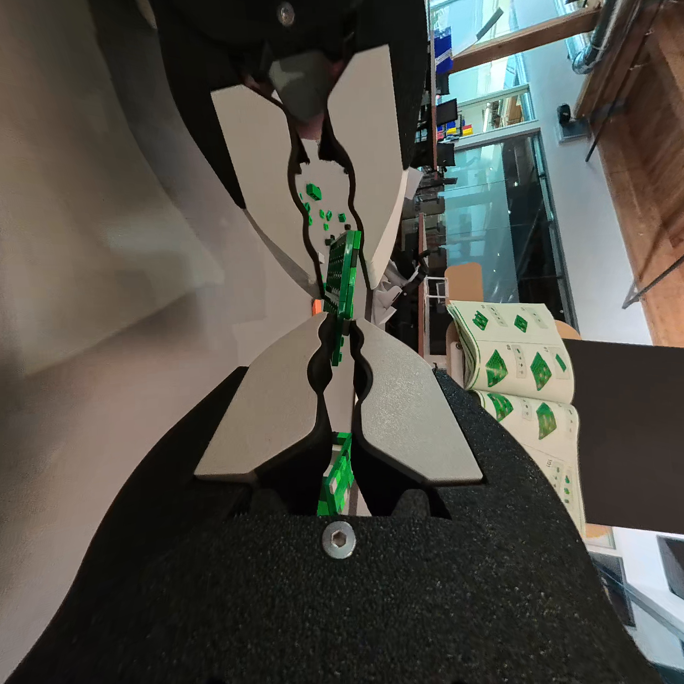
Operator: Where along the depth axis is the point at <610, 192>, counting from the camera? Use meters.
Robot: around 3.838 meters
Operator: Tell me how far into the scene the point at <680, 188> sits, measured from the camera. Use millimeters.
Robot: around 3226 millimeters
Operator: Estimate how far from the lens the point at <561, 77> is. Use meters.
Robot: around 4.605 meters
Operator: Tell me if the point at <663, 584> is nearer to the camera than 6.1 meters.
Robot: yes
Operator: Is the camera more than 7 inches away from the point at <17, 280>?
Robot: no
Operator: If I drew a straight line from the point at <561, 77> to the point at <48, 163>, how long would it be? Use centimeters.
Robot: around 713.2 centimeters
